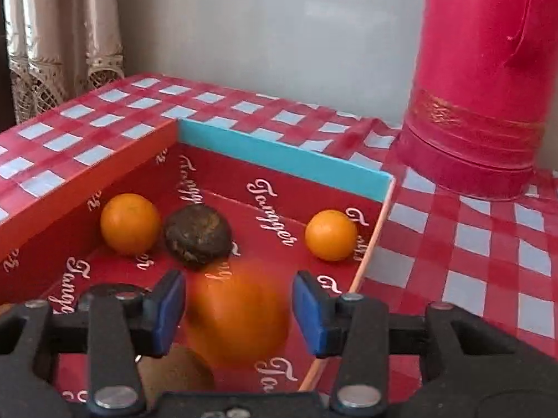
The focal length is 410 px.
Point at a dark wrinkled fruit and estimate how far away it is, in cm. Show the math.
Position in the image: (197, 236)
Opposite edges: (182, 207), (212, 266)
Apparent span = sqrt((212 - 182)^2 + (266 - 207)^2) = 66 px
Physical span ≈ 4.2 cm
Depth = focal length * physical span / apparent span = 410 * 4.2 / 66 = 26.1 cm
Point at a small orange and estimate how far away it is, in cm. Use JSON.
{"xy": [131, 223], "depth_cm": 24.1}
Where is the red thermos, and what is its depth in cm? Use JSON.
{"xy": [491, 27], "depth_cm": 26.5}
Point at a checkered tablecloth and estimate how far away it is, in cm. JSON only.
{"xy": [527, 276], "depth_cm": 24.0}
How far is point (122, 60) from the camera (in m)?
0.63
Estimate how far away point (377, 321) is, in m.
0.08
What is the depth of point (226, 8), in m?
0.54
